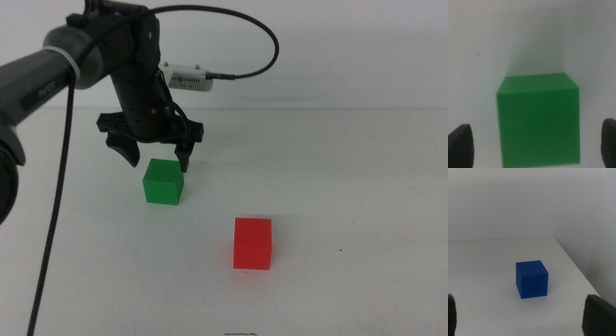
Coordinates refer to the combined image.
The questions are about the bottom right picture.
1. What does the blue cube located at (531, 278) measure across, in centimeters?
about 6.2 centimeters
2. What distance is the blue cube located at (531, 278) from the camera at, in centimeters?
about 38.0 centimeters
